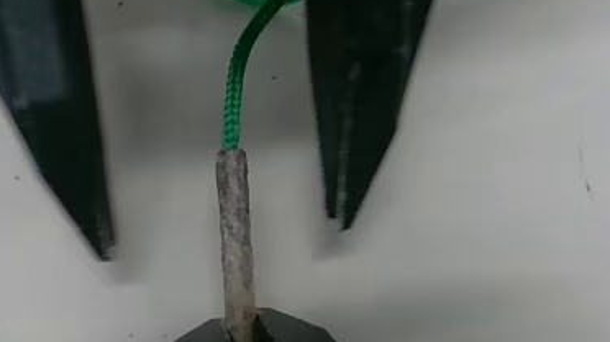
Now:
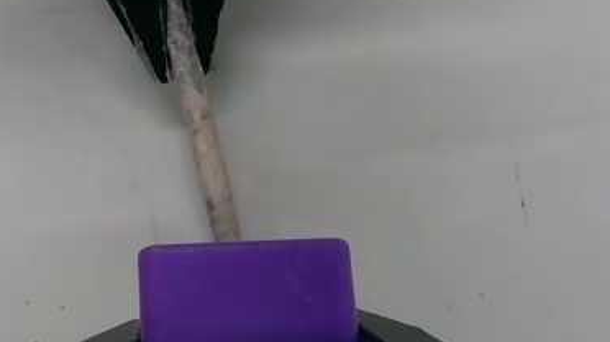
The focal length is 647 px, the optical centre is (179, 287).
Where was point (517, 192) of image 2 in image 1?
[581, 176]
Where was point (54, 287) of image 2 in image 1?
[153, 318]
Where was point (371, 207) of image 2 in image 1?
[443, 207]
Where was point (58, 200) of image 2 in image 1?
[142, 231]
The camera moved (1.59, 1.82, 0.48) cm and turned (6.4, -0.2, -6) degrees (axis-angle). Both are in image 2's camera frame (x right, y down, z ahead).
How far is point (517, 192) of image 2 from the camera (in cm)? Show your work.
Match in image 1: (581, 176)
Lens distortion: too large to triangulate
Depth by eye ~ 11.7 cm
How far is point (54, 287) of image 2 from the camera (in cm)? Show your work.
Match in image 1: (153, 318)
Lens distortion: small
Corrected for the turn = (153, 318) rotated by (-6.4, 0.2, 6) degrees = (148, 388)
Parallax in y = 388 - 287 = 101 px
Pixels from centre = 388 - 287 = 101 px
Depth = (focal length * move down - pixels from centre * move ahead) / parallax = (647 * 1.82 - 101 * 0.48) / 101 = (1177.54 - 48.48) / 101 = 1129.06 / 101 = 11.2 cm
